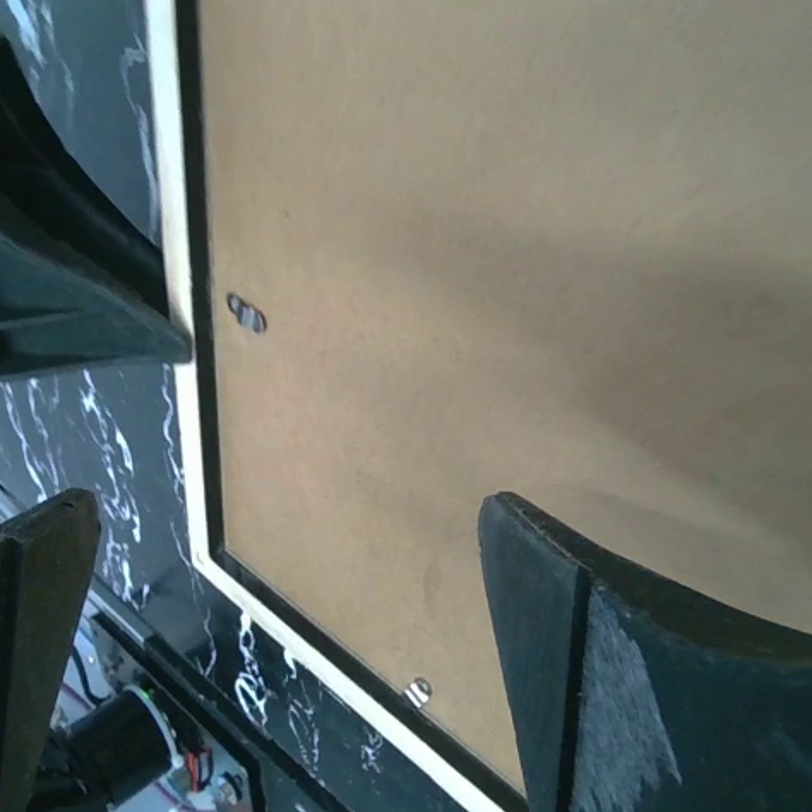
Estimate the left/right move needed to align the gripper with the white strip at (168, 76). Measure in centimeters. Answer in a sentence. To be in line with the white strip at (168, 76), the fingertips should slide 3.9cm left.
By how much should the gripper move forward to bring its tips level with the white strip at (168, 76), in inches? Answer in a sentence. The forward offset of the white strip at (168, 76) from the gripper's fingertips along the gripper's axis is 6.0in.
